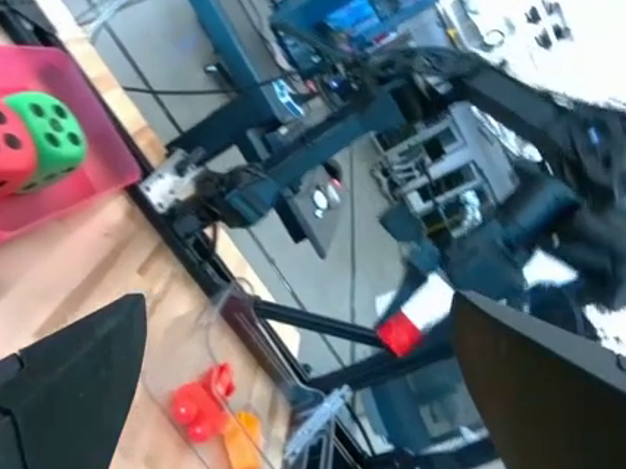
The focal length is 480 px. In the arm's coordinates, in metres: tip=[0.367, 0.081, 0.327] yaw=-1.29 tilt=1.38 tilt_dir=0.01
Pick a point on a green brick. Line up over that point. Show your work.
Green brick: pixel (47, 118)
Where the gripper would land: left of the image
Offset right in the image ~ -0.025 m, ignoring height (the point only appears right of the landing spot because of the viewpoint)
Offset up in the image ~ 0.367 m
Image right, in the arm's axes = (cos(yaw), sin(yaw)) = (cos(-1.29), sin(-1.29)) = (0.277, -0.961)
Image up, in the arm's axes = (-sin(yaw), cos(yaw)) = (0.961, 0.277)
Move = offset right * image right + offset up * image up = -0.025 * (0.277, -0.961) + 0.367 * (0.961, 0.277) = (0.346, 0.126) m
Goal = tip + move = (0.367, 0.081) + (0.346, 0.126) = (0.713, 0.207) m
Length of the move = sqrt(0.346**2 + 0.126**2) = 0.368 m
Lined up before the move (within 0.02 m)? 0.368 >= 0.02, so no
